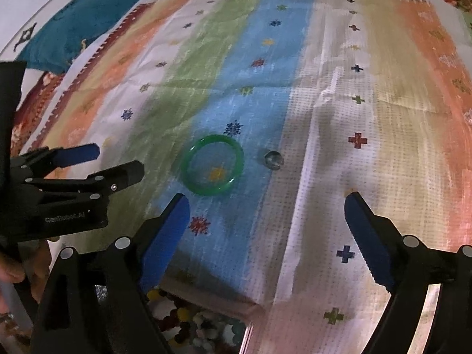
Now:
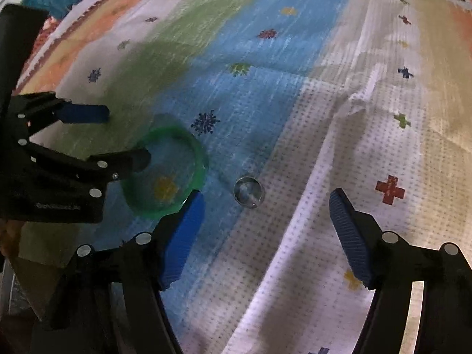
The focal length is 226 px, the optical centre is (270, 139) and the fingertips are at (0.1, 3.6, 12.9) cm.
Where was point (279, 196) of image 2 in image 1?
[292, 159]
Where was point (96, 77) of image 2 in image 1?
[129, 115]
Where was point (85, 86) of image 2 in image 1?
[122, 124]
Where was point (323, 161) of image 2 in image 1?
[313, 133]
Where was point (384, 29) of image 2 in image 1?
[339, 40]
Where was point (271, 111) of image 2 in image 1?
[274, 112]
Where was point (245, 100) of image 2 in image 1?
[256, 109]
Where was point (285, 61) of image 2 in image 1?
[275, 79]
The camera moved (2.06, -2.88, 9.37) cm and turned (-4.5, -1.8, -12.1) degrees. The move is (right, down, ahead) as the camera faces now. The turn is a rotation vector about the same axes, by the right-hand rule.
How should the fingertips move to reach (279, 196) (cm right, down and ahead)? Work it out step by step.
Match in image 1: (292, 159)
Lens distortion: small
Without the rotation = (292, 159) rotated by (4.5, 1.8, 12.1) degrees = (296, 146)
Parallax in y = 146 - 196 = -50 px
Pixels from centre = 146 - 139 = 7 px
Depth = (focal length * move down - pixels from centre * move ahead) / parallax = (226 * (-2.88) - 7 * 9.37) / (-50) = (-650.88 - 65.59) / (-50) = -716.47 / (-50) = 14.3 cm
Right of the camera = (x - centre x) * depth / focal length = (279 - 270) * 14.3 / 226 = 0.6 cm
Down from the camera = (y - centre y) * depth / focal length = (196 - 139) * 14.3 / 226 = 3.6 cm
From the fingertips = (right, down, depth) - fingertips = (0.6, 3.6, 14.3) - (0.1, 3.6, 12.9) = (0.5, 0.0, 1.4) cm
Would the fingertips close on that exact spot? maybe
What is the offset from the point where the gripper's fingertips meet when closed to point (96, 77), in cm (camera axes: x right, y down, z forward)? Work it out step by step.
Match in image 1: (129, 115)
Lens distortion: too large to triangulate
Depth by eye ≈ 20.9 cm
Right of the camera ≈ -21.6 cm
Down from the camera ≈ -7.7 cm
From the fingertips = (right, down, depth) - fingertips = (-21.6, -7.7, 20.9) - (0.1, 3.6, 12.9) = (-21.7, -11.3, 8.0) cm
Would the fingertips close on that exact spot? no
